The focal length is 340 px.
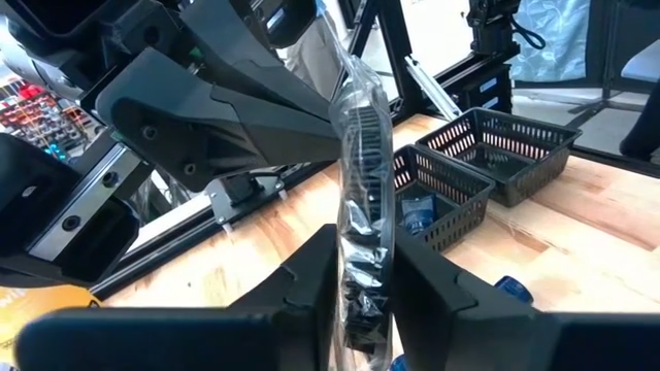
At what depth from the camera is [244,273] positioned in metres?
0.458

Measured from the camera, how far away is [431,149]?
0.432 m

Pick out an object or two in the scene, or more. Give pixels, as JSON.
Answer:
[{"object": "clear crinkly packet", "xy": [360, 207]}]

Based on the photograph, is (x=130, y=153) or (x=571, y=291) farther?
(x=571, y=291)

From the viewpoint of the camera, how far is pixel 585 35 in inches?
70.92

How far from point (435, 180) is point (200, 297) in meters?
0.351

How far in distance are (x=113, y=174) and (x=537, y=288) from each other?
0.327m

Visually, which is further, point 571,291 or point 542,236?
point 542,236

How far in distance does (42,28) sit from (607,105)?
2374mm

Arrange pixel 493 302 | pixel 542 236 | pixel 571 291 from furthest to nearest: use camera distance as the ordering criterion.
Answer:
pixel 542 236 > pixel 571 291 > pixel 493 302

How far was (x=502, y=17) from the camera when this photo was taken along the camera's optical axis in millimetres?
659

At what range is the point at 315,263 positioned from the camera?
76 millimetres

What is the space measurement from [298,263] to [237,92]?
68 mm

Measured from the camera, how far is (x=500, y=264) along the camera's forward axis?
0.325 m

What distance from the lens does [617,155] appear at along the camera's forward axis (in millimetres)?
382

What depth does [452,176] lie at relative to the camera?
40.2cm

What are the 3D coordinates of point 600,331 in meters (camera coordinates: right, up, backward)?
(0.028, -0.015, -0.034)

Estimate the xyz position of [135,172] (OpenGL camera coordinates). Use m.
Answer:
(-0.080, 0.007, -0.134)
